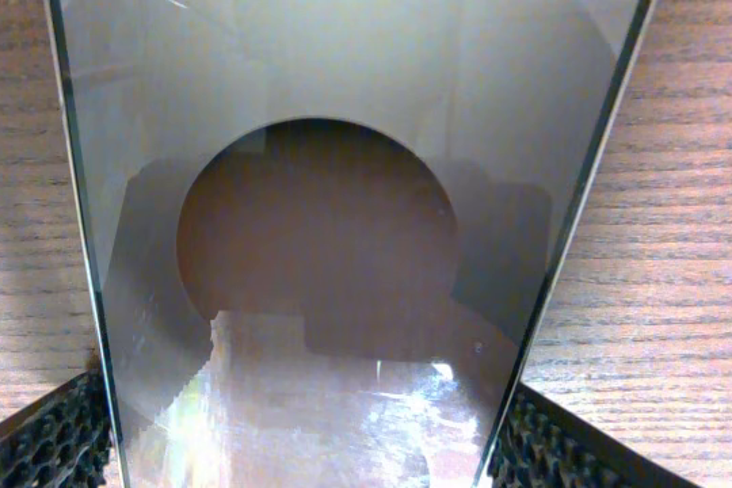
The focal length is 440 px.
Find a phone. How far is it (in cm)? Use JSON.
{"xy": [335, 151], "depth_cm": 7.1}
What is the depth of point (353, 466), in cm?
10.1
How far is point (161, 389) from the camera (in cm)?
9.2
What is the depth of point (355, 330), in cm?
8.5
